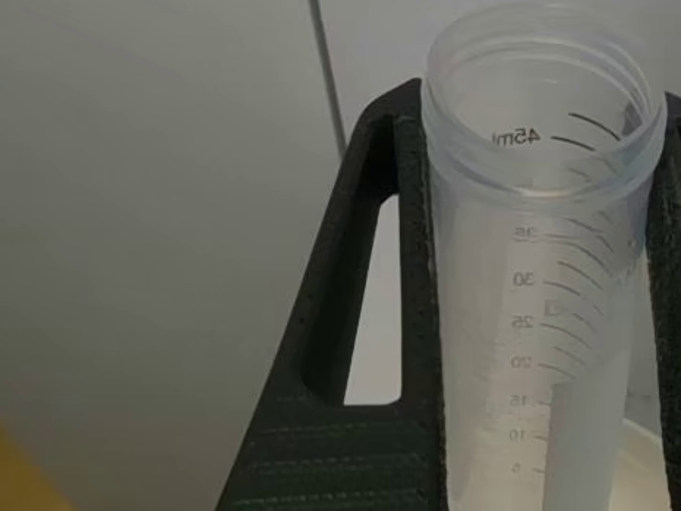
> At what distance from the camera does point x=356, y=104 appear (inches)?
about 14.6 inches
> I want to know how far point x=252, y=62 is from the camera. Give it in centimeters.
about 37.5 centimeters
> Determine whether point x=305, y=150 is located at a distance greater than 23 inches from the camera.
no
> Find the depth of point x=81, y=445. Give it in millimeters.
about 969 millimeters
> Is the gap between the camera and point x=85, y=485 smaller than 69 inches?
yes
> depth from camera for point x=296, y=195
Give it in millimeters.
about 442 millimeters
